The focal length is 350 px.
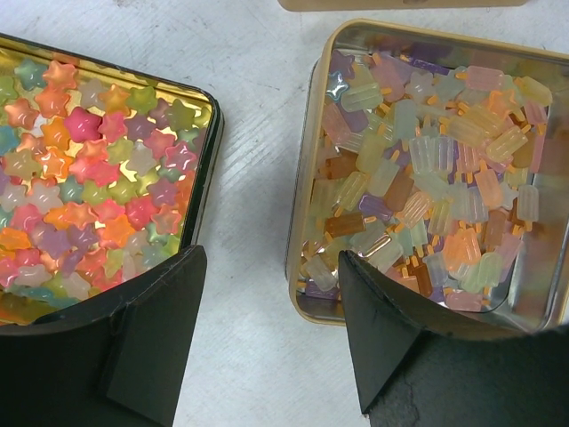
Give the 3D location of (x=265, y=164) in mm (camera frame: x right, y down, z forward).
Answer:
(-13, -39, 258)

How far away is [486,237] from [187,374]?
0.256m

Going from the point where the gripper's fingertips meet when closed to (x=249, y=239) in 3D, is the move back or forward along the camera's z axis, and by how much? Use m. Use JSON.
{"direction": "forward", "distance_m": 0.115}

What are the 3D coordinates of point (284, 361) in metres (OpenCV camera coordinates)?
(0.001, 0.116, 0.280)

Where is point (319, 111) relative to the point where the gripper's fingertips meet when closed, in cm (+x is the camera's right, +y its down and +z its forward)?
(2.6, -7.8, 5.2)

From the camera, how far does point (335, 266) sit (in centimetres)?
25.9

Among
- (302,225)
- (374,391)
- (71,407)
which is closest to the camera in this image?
(71,407)

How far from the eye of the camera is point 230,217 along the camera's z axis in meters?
0.261

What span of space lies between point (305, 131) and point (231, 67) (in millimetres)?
69

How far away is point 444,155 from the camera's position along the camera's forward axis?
248mm

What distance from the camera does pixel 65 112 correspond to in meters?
0.235

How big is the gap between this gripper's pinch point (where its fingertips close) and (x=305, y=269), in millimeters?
113

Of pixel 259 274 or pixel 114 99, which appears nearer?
pixel 114 99

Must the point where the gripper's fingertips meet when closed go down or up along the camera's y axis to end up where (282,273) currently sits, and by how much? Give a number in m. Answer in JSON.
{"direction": "down", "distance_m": 0.026}

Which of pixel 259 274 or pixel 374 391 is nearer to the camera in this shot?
pixel 374 391

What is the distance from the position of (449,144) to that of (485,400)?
0.233 meters

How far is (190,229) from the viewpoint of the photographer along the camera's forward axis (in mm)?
214

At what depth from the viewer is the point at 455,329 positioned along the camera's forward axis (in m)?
0.068

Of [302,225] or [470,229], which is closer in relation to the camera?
[302,225]

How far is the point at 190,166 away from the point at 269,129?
6.3 cm

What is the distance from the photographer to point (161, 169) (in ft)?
0.793

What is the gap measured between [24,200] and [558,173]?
0.377 meters

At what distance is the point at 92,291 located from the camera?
0.812ft

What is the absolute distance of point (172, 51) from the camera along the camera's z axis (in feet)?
0.796

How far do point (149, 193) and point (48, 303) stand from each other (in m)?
0.110

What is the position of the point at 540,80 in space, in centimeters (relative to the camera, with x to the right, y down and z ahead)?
(18.2, -9.6, 24.4)

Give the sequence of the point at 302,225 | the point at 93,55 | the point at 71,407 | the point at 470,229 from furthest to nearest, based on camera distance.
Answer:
the point at 470,229, the point at 93,55, the point at 302,225, the point at 71,407
